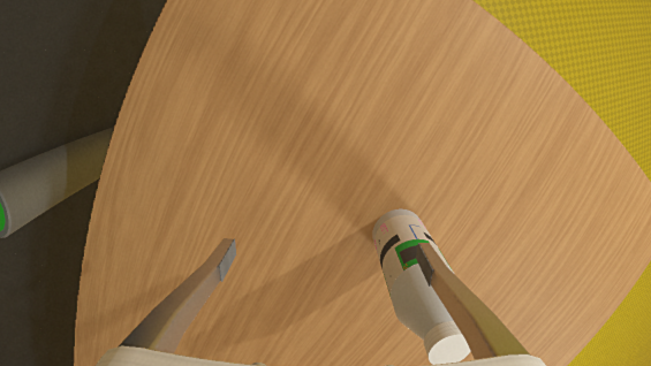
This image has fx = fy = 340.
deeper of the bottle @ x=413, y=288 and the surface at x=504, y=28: The surface at x=504, y=28
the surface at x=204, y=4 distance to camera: 27.3 centimetres
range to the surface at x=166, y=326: 10.8 centimetres
